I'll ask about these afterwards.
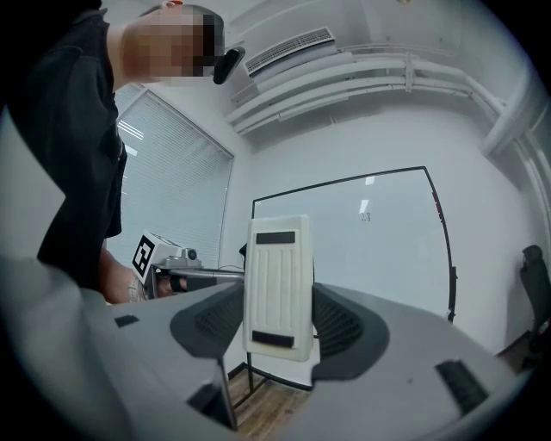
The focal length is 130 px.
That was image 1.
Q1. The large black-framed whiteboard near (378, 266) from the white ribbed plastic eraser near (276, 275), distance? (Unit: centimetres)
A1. about 72.3 centimeters

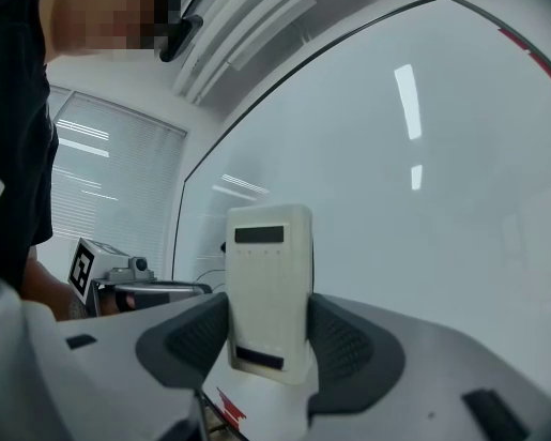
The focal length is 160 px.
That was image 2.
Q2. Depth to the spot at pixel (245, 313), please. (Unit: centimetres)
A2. about 8.9 centimeters

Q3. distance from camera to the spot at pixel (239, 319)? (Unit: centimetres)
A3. about 9.0 centimeters

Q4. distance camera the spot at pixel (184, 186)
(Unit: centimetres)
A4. about 84.8 centimeters

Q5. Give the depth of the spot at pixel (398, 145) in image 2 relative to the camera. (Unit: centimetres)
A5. about 15.9 centimeters

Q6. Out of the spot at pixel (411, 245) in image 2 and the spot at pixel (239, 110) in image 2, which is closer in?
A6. the spot at pixel (411, 245) in image 2

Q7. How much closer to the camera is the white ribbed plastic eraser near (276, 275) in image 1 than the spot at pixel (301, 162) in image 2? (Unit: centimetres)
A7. 17.3 centimeters

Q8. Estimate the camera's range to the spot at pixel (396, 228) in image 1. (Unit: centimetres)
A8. about 54.4 centimeters

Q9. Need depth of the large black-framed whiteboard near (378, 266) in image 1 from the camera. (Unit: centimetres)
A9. about 54.9 centimeters

